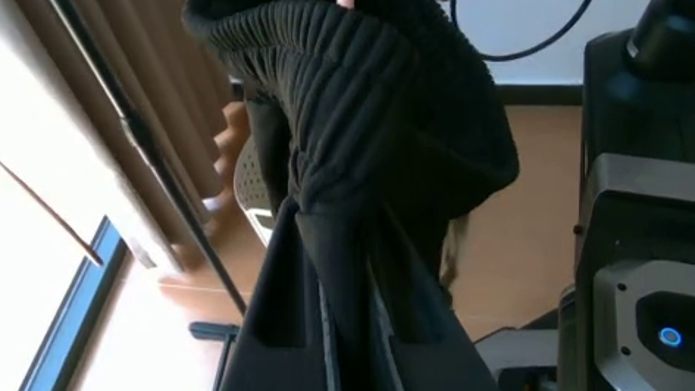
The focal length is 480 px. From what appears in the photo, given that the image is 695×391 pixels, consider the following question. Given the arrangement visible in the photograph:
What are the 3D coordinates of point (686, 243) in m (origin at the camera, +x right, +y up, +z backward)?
(0.326, -0.047, -0.490)

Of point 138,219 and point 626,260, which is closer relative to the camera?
point 626,260

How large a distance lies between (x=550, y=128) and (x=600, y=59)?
1098 millimetres

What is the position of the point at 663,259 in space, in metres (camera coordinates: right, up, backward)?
(0.296, -0.061, -0.477)

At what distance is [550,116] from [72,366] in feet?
5.549

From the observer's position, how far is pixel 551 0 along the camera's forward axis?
142.0cm

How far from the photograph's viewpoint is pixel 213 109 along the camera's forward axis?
140.8 cm

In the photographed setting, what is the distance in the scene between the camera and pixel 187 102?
123.4cm

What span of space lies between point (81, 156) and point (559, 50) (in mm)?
1412

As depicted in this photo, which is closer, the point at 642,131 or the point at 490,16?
the point at 642,131

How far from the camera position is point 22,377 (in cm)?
121.1

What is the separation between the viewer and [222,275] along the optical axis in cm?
97.4

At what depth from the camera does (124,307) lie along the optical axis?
137.3 centimetres

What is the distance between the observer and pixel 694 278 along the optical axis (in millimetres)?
452

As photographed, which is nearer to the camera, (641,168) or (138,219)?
(641,168)

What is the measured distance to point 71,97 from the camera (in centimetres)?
97.3

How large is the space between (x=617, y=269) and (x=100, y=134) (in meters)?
1.048

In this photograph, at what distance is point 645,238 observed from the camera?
1.629 feet

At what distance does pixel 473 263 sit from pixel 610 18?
0.807 meters

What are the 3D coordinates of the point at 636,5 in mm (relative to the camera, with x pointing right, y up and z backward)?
(793, 524, -1428)

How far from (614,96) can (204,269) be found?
3.875 feet
